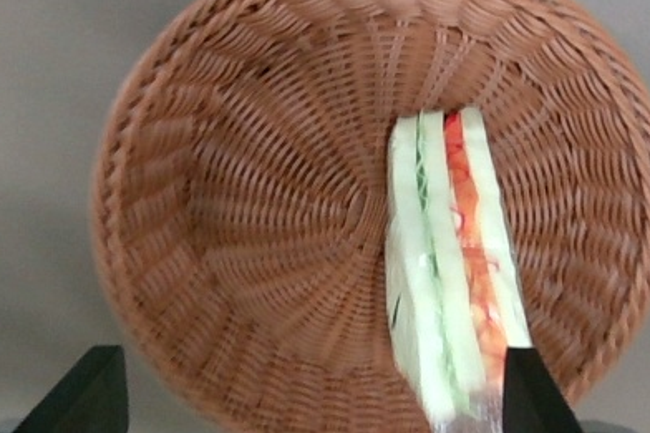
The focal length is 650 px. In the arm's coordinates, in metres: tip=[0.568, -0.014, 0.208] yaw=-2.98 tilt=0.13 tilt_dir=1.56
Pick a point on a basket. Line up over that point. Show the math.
Basket: at (249, 244)
Going straight down, the gripper lands at: (351, 143)
Offset right in the image ≈ -0.059 m
Offset up in the image ≈ -0.060 m
Image right, in the arm's axes = (cos(yaw), sin(yaw)) = (cos(-2.98), sin(-2.98)) = (-0.987, -0.161)
Image up, in the arm's axes = (-sin(yaw), cos(yaw)) = (0.161, -0.987)
Move = offset right × image right + offset up × image up = -0.059 × (-0.987, -0.161) + (-0.060) × (0.161, -0.987) = (0.049, 0.069) m
Target = tip + move = (0.568, -0.014) + (0.049, 0.069) = (0.617, 0.055) m
Length of the move = √(0.049² + 0.069²) = 0.085 m
Lined up before the move (within 0.02 m)? 0.085 ≥ 0.02, so no
